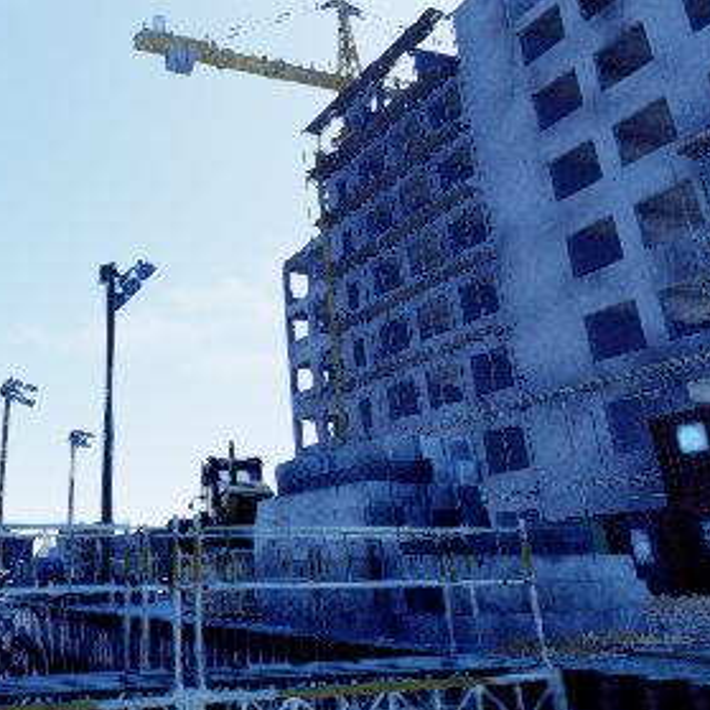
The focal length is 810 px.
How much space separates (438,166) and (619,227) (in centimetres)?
1393

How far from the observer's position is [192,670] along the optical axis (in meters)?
8.62

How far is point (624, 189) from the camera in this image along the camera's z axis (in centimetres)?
3962

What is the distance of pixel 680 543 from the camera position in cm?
2784

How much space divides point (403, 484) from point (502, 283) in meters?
32.7

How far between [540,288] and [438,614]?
33012 mm

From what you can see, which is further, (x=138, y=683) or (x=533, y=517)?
(x=533, y=517)

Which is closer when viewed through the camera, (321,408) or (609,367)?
(609,367)

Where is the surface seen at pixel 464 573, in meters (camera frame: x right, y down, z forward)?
(1.32, 2.86, 12.66)

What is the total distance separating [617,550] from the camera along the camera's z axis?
29.8m

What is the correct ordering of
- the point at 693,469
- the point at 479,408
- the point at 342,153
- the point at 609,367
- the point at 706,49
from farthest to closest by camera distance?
the point at 342,153 → the point at 479,408 → the point at 609,367 → the point at 706,49 → the point at 693,469

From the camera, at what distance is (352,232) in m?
58.6

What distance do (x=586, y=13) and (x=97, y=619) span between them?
38969 mm

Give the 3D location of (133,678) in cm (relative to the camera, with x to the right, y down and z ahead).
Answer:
(-215, 296, 805)

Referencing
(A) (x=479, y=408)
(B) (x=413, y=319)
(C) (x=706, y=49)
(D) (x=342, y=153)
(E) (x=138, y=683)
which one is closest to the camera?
(E) (x=138, y=683)

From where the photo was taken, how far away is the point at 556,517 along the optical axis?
42978mm

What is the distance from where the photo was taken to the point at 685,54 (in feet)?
121

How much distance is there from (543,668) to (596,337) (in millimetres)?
34201

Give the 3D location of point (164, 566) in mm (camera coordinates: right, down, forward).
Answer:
(-19132, 19954, 82050)

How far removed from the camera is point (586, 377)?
41450 mm

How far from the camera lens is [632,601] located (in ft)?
47.7

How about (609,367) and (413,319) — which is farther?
(413,319)

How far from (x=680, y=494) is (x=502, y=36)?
28.4 m
